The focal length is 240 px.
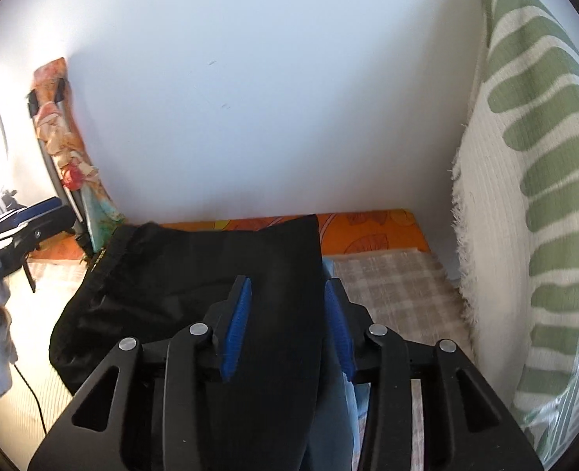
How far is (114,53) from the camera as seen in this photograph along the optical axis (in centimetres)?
16.6

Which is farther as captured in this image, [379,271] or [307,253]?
[379,271]

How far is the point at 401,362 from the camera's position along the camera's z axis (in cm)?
5.9

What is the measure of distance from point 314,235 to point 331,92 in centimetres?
16.2

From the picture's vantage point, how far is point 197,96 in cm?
22.9

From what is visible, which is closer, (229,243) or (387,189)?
(229,243)

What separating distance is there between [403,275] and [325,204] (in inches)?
5.92

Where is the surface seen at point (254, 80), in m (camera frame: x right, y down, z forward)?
(-0.037, -0.166, 0.222)

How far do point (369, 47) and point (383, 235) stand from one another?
251mm

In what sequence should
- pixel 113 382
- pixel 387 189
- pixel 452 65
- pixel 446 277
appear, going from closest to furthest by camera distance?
pixel 113 382 < pixel 452 65 < pixel 446 277 < pixel 387 189

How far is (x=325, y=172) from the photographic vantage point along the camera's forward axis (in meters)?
0.310

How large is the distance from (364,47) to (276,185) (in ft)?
0.693

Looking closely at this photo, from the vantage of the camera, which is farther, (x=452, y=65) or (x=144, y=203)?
(x=144, y=203)

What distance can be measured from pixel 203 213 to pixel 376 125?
0.278 m

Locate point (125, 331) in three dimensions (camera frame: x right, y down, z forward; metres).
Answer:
(-0.137, 0.082, 0.159)

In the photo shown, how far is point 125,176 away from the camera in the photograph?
298mm

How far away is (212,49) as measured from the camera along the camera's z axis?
0.190 meters

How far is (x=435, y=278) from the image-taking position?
0.275 metres

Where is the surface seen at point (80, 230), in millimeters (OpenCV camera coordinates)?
(-313, -4, 264)

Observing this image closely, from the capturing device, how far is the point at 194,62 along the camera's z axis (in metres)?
0.199

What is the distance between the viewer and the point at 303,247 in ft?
0.678

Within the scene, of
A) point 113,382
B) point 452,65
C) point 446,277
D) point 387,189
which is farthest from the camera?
point 387,189

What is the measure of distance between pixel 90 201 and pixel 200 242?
0.189 m
